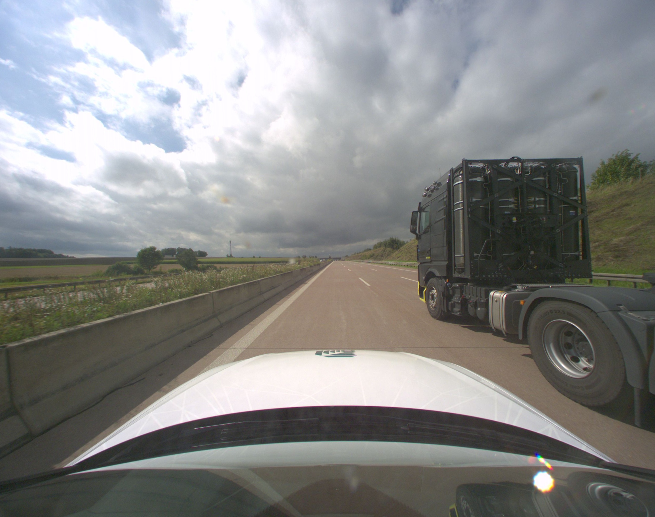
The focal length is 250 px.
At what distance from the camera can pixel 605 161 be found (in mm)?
3819

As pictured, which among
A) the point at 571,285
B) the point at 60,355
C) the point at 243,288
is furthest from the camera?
the point at 243,288

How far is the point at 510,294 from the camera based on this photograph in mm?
3772

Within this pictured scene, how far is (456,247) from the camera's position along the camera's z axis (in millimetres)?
4995

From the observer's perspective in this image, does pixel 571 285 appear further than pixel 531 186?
Yes

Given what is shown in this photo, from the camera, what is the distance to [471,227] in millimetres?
4537

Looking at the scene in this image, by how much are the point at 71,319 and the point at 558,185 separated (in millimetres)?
7165

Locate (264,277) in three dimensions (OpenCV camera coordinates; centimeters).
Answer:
(-290, 86, 1052)

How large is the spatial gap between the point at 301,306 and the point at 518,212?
616cm

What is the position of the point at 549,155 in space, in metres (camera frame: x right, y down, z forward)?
(3.38, -1.56, 3.81)

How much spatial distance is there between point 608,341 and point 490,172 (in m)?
2.73

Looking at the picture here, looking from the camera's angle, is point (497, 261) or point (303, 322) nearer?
point (497, 261)

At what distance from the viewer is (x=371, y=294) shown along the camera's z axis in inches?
408

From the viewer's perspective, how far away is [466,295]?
446cm

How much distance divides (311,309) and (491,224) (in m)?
5.24

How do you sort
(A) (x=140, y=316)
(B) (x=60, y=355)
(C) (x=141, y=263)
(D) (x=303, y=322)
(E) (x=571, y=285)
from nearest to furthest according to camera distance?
(B) (x=60, y=355), (A) (x=140, y=316), (E) (x=571, y=285), (D) (x=303, y=322), (C) (x=141, y=263)

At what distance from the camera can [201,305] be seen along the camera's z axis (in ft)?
17.1

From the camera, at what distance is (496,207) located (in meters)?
3.84

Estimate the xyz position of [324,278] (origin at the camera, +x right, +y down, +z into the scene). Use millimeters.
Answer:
(-571, 1688, 19284)

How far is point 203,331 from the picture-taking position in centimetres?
495

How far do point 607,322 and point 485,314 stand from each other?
195 cm

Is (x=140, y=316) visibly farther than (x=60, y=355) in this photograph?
Yes

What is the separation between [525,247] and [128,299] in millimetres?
6478
